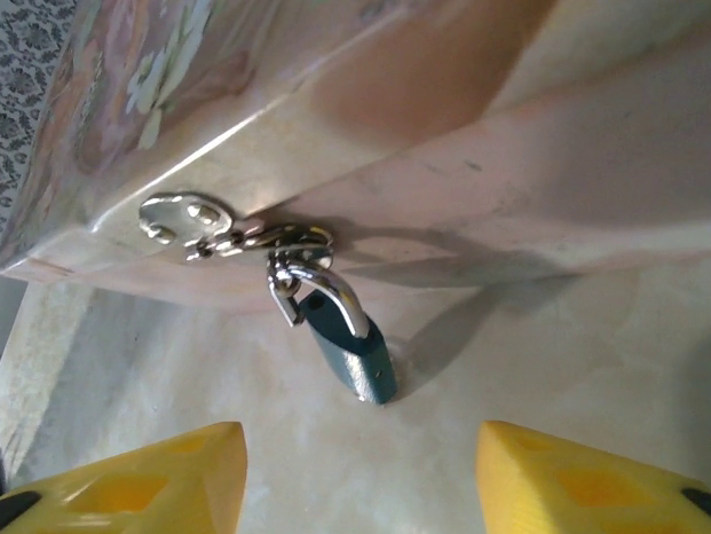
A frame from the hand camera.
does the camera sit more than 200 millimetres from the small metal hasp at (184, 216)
no
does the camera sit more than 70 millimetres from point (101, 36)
yes
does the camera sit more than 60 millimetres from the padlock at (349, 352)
yes
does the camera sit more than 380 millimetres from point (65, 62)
no
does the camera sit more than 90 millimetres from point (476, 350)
yes
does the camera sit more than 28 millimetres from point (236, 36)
yes
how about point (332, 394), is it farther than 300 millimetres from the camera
no
